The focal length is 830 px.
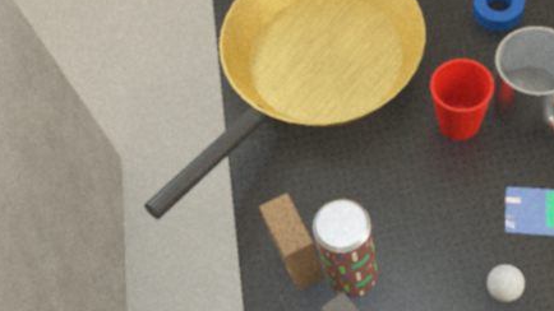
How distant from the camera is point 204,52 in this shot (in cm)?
192.9

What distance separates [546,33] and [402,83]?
6.60 inches

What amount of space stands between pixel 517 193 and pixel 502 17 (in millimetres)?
226

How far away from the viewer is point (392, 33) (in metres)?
1.004

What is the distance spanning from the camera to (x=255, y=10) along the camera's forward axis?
40.52 inches

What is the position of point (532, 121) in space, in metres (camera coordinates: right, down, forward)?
(0.284, -0.038, 0.899)

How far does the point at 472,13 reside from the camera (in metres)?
1.006

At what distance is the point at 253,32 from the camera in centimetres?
103.0

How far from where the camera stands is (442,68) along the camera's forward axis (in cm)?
88.4

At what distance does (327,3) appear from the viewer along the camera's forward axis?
104.1 cm

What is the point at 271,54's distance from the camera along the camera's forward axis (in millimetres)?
1017

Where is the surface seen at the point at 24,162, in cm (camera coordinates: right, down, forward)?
(-37.4, 1.1, 128.5)
